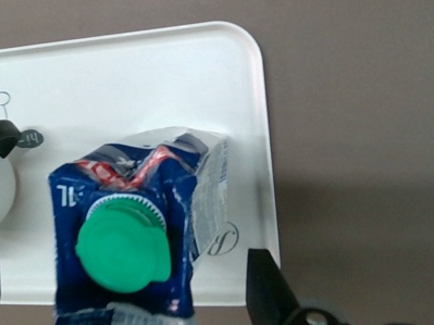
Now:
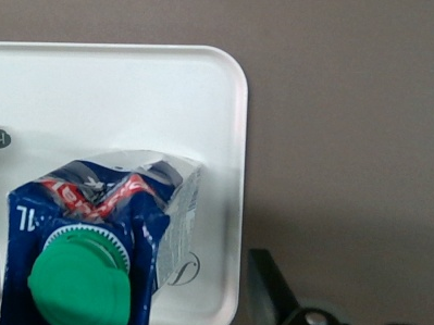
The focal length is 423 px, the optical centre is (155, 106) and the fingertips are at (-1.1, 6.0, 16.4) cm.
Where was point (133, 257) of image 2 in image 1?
[168, 218]
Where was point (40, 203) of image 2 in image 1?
[78, 180]
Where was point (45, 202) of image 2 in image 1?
[81, 179]
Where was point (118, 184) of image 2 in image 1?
[146, 157]
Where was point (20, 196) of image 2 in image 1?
[58, 176]
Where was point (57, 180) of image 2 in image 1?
[90, 161]
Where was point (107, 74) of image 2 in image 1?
[124, 62]
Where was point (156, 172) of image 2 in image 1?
[181, 143]
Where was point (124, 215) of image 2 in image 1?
[155, 181]
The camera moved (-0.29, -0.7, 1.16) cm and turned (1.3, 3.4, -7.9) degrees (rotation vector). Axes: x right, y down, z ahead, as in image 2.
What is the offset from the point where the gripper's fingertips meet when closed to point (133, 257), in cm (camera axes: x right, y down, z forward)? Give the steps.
Match in image 1: (168, 218)
Lens distortion: small
Without the rotation = (168, 218) rotated by (-1.3, -3.4, 7.9) degrees = (127, 227)
Disparity in y = 227 − 257 = -30 px
Pixels from centre = 227 − 106 = 121 px
Depth = (focal length × move down − pixels from centre × move ahead) ÷ disparity = (423 × (-0.7) − 121 × 1.16) ÷ (-30) = (-296.1 − 140.36) ÷ (-30) = -436.46 ÷ (-30) = 14.5 cm
Right of the camera = (x − centre x) × depth ÷ focal length = (133 − 155) × 14.5 ÷ 423 = -0.8 cm
Down from the camera = (y − centre y) × depth ÷ focal length = (257 − 106) × 14.5 ÷ 423 = 5.2 cm
Offset = (right, down, depth) − fingertips = (-0.8, 5.2, 14.5) − (-1.1, 6.0, 16.4) = (0.3, -0.8, -1.9) cm
Between the fingers? yes
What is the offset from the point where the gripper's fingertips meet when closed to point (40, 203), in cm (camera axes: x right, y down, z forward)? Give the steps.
Match in image 1: (78, 180)
Lens distortion: small
Without the rotation = (78, 180) rotated by (-1.3, -3.4, 7.9) degrees = (41, 178)
Disparity in y = 178 − 203 = -25 px
Pixels from centre = 178 − 106 = 72 px
Depth = (focal length × move down − pixels from centre × move ahead) ÷ disparity = (423 × (-0.7) − 72 × 1.16) ÷ (-25) = (-296.1 − 83.52) ÷ (-25) = -379.62 ÷ (-25) = 15.2 cm
Right of the camera = (x − centre x) × depth ÷ focal length = (40 − 155) × 15.2 ÷ 423 = -4.1 cm
Down from the camera = (y − centre y) × depth ÷ focal length = (203 − 106) × 15.2 ÷ 423 = 3.5 cm
Offset = (right, down, depth) − fingertips = (-4.1, 3.5, 15.2) − (-1.1, 6.0, 16.4) = (-3.0, -2.5, -1.2) cm
Between the fingers? no
